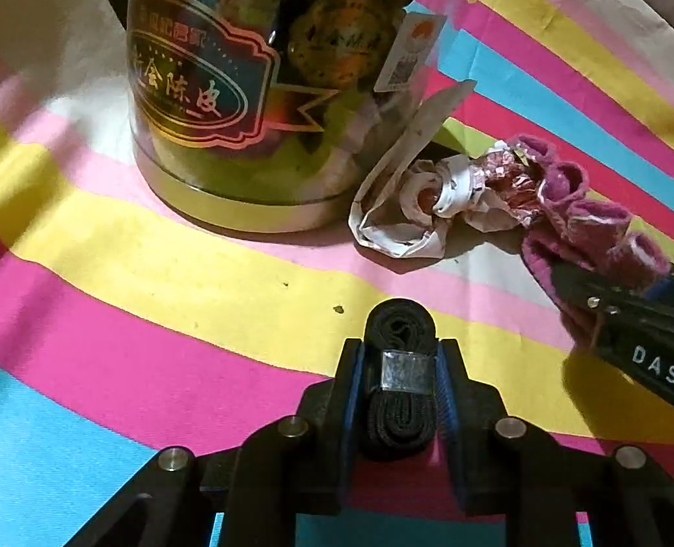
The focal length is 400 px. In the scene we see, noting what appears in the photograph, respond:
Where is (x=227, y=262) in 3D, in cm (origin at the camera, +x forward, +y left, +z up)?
(15.4, 4.3, 0.4)

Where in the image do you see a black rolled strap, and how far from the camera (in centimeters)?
(400,329), 12.2 centimeters

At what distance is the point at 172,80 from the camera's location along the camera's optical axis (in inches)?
4.34

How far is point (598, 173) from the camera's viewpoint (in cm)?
30.1

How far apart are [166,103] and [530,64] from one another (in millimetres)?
359

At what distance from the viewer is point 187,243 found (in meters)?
0.153

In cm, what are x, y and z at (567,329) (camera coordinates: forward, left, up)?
(18.0, -11.7, -3.1)

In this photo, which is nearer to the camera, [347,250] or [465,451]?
[465,451]

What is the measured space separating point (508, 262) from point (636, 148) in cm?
32.6

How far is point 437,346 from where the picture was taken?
116mm

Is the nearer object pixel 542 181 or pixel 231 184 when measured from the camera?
pixel 231 184

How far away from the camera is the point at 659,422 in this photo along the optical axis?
0.159 m

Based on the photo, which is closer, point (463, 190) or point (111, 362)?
point (111, 362)

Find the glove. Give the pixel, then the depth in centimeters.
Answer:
[587, 224], 15.6 centimeters

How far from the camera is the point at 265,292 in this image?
15.1 centimetres

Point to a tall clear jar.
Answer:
[275, 55]

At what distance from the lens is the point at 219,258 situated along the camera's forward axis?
0.154 m

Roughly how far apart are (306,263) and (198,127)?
6.9 cm

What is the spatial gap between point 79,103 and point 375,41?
0.498 feet

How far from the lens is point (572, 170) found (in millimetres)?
162
